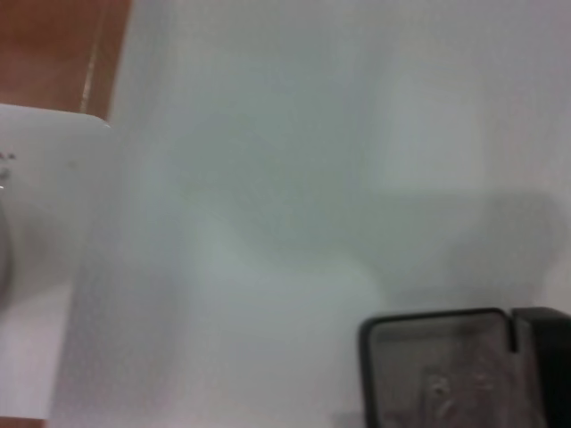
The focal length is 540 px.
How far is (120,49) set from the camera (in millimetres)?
243

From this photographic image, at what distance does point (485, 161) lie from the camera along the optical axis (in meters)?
0.268

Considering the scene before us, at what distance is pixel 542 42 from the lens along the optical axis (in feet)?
0.934

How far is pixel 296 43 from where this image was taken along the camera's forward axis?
0.259m

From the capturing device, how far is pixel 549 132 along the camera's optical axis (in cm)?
27.8

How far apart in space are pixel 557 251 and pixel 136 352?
20.6 cm

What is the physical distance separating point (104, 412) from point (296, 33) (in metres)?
0.189

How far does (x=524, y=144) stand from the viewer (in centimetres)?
27.4

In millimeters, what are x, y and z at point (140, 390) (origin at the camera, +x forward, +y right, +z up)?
(228, -63, -74)

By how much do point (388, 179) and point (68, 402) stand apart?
0.170 m

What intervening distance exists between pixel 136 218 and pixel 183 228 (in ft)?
0.066

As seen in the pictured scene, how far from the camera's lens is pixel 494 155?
0.270m

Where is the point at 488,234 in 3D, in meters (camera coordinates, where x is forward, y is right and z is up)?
(0.264, 0.096, -0.009)

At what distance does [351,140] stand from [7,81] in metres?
0.153

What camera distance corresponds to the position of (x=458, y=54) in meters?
0.274

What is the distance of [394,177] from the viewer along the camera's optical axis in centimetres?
25.9

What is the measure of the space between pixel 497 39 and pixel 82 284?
0.233 m

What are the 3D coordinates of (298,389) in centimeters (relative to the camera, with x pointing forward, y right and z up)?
(23.9, 0.3, -7.7)
